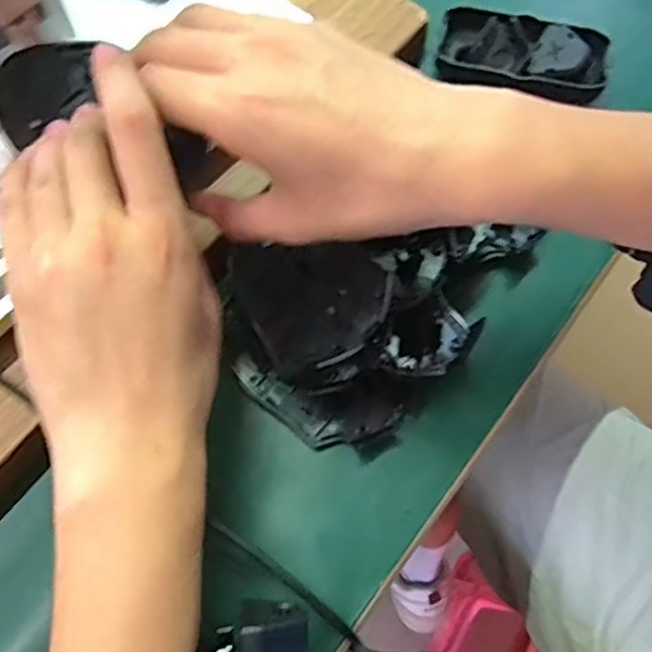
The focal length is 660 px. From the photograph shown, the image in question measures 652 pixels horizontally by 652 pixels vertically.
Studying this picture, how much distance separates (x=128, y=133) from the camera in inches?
9.80

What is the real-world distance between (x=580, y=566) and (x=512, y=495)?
0.07 metres

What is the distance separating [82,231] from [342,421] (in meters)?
0.17

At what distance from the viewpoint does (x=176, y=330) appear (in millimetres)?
262

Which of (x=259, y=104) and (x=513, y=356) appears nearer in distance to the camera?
(x=259, y=104)

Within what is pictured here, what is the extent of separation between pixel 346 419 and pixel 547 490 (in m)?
0.22

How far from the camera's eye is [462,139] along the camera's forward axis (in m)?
0.26

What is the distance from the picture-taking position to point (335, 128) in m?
0.25

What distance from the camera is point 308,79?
0.25 meters

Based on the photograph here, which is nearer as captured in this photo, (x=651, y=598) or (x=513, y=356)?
(x=513, y=356)

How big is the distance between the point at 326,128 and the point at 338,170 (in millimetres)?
16

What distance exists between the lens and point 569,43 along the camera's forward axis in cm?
43.2

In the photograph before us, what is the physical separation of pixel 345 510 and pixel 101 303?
0.16 metres

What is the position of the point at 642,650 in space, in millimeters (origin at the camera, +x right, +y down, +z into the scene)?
(218, 223, 429)

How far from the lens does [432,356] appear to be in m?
0.35

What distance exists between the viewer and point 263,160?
25.8 cm

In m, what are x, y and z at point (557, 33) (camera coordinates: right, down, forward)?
(0.151, -0.188, 0.437)

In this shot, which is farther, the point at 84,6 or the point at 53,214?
the point at 84,6

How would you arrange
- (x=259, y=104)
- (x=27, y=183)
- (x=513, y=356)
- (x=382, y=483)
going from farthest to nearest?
(x=513, y=356) → (x=382, y=483) → (x=27, y=183) → (x=259, y=104)

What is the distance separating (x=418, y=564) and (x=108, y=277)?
768mm

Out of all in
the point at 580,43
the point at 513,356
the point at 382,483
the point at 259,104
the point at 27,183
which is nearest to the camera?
the point at 259,104

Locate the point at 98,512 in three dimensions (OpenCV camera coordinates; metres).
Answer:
(-0.084, 0.069, 0.243)

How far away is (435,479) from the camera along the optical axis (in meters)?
0.35
